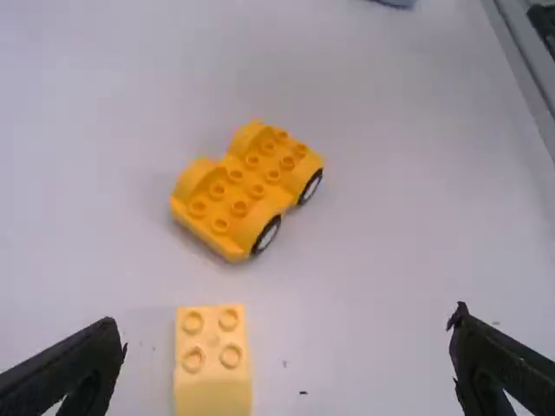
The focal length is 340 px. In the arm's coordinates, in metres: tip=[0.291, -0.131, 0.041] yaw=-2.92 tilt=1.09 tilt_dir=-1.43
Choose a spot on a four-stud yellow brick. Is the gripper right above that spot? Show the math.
Four-stud yellow brick: at (212, 359)
Going straight down, the gripper lands at: (261, 384)
Error right in the image ≈ -0.022 m
Error up in the image ≈ 0.006 m
Image right, in the arm's axes = (cos(yaw), sin(yaw)) = (cos(-2.92), sin(-2.92)) = (-0.976, -0.220)
Image up, in the arm's axes = (-sin(yaw), cos(yaw)) = (0.220, -0.976)
Move = error right × image right + error up × image up = -0.022 × (-0.976, -0.220) + 0.006 × (0.220, -0.976) = (0.023, -0.001) m
Target = tip + move = (0.291, -0.131) + (0.023, -0.001) = (0.314, -0.132) m
Length of the move = √(0.023² + (-0.001)²) = 0.023 m
Lined up (within 0.02 m)? 0.023 ≥ 0.02, so no
